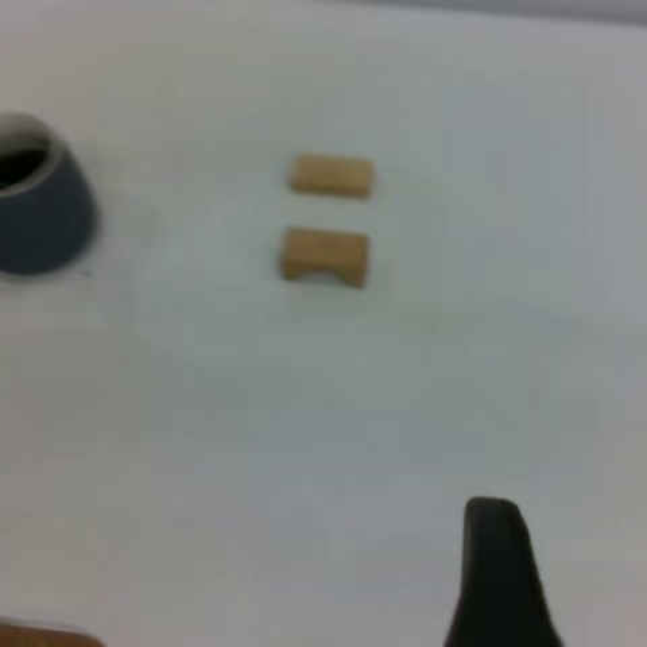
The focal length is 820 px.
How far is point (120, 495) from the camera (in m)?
0.503
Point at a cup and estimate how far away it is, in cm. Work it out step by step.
Location: (20, 209)
Opposite edges: (8, 113), (11, 274)
Apparent size = sqrt((11 - 8)^2 + (274 - 113)^2) = 161 px
Physical size: about 11.2 cm
Depth = focal length * physical size / apparent size = 820 * 11.2 / 161 = 57.0 cm
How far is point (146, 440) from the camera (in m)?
0.522
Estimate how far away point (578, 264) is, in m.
0.605
